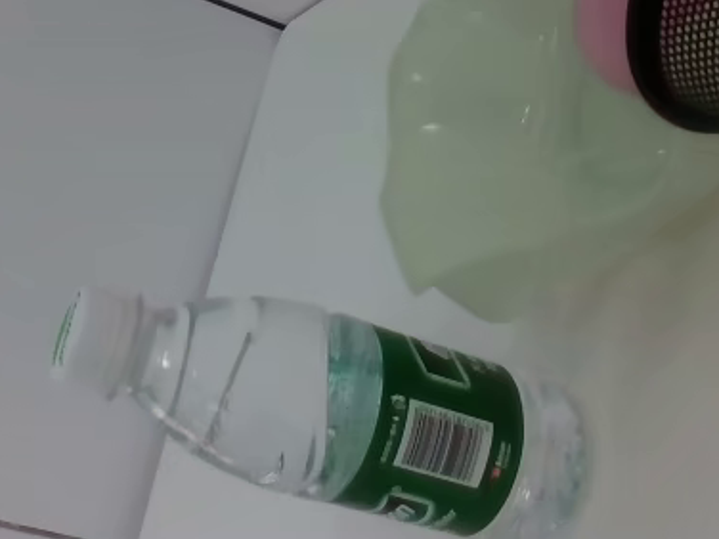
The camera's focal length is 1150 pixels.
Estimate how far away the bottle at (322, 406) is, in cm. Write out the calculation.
Actual size ≈ 17.8 cm
Endpoints: (59, 330), (583, 483)
Size in pixels = √((583 − 59)² + (483 − 330)²) = 546 px
Depth = focal length × actual size / size in pixels = 1150 × 17.8 / 546 = 37.5 cm
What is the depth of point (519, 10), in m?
0.49
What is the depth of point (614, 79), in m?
0.40
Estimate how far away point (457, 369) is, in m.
0.38
